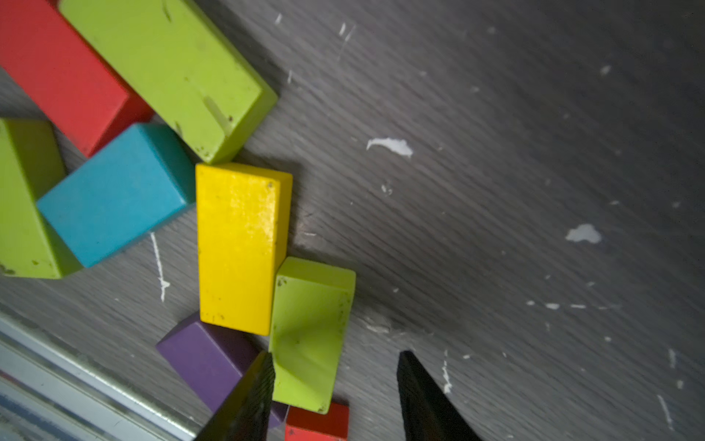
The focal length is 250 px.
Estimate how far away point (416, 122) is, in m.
0.08
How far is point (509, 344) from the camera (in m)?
0.10
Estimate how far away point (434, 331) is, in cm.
10.6
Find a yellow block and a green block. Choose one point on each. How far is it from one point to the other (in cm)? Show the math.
Yellow block: pixel (238, 248), depth ≈ 8.8 cm
Green block: pixel (308, 332), depth ≈ 9.6 cm
Offset across the image ≈ 4.0 cm
Depth offset = 9.6 − 8.8 = 0.8 cm
Straight-line distance = √(offset across the image² + depth offset²) = √(4.0² + 0.8²) = 4.1 cm
